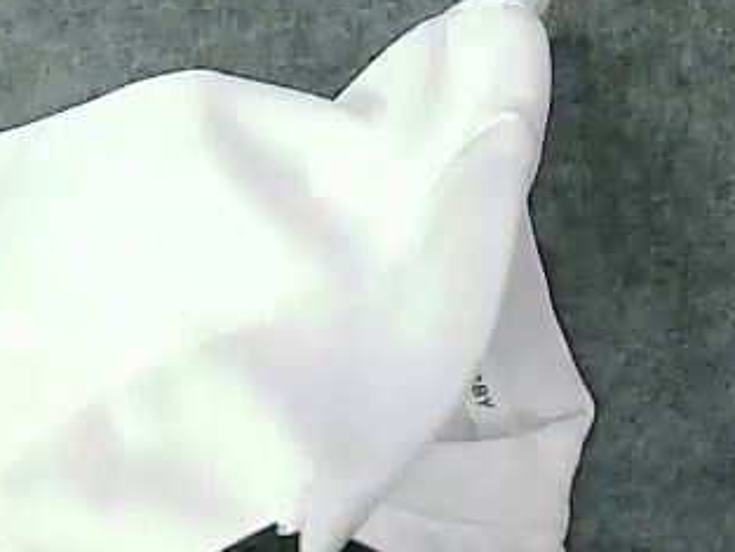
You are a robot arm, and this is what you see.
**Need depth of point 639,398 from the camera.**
Approximately 25.3 centimeters.

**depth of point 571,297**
Approximately 25.7 centimeters.

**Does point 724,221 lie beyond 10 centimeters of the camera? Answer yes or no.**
yes

